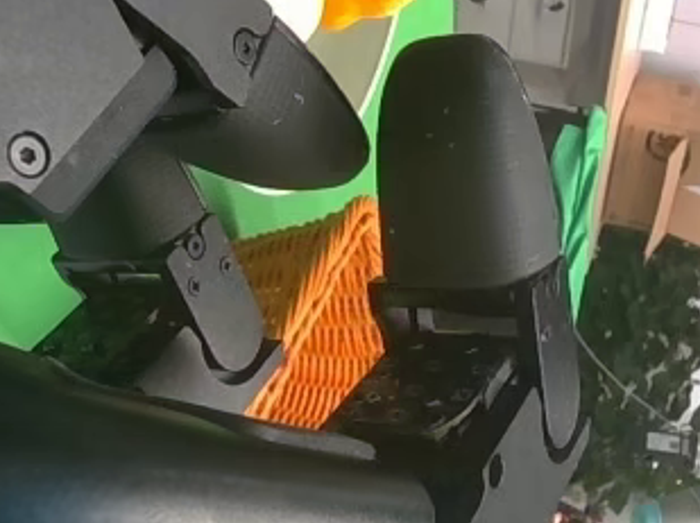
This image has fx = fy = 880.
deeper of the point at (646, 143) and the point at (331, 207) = The point at (646, 143).
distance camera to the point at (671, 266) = 4.18 m.
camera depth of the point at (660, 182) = 2.33 m.
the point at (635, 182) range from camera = 2.36 m.
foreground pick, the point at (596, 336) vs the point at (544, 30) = The point at (544, 30).
